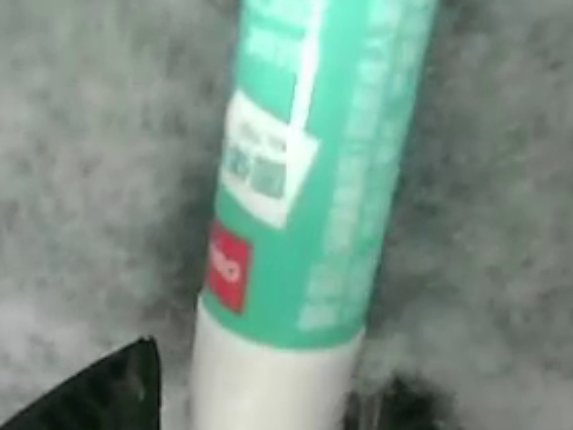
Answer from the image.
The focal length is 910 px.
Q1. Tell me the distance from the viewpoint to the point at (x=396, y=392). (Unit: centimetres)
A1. 12.4 cm

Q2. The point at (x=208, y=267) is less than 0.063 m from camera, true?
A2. no

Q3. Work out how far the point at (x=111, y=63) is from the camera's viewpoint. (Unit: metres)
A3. 0.107 m

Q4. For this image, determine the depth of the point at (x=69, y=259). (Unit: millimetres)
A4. 117 mm

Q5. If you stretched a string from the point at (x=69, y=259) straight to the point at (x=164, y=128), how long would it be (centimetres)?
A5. 2.2 cm

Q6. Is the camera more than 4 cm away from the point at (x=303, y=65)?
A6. yes

